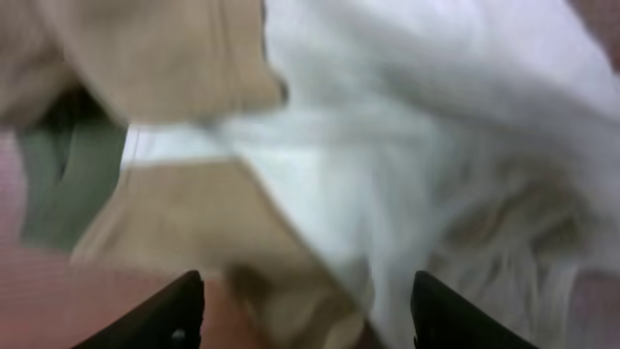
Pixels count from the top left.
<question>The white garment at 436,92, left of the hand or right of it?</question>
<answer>Right, that's it.</answer>
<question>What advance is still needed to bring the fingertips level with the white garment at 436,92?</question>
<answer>Around 2.2 inches to go.</answer>
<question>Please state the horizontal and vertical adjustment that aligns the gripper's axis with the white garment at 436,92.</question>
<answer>Move the gripper 2.0 inches right and 1.8 inches up.</answer>
